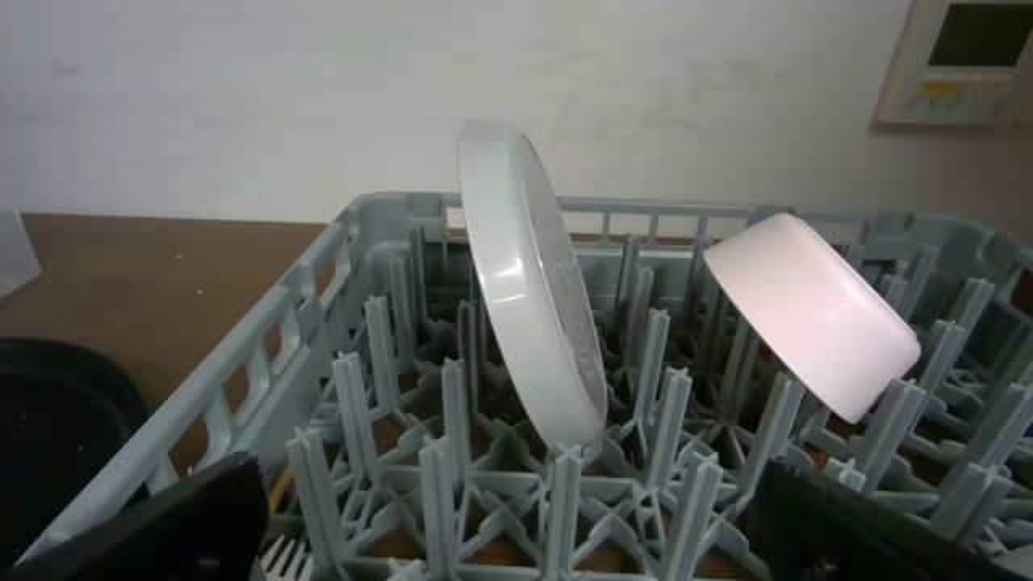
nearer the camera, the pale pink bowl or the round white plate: the round white plate
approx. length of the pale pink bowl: 10.1 cm
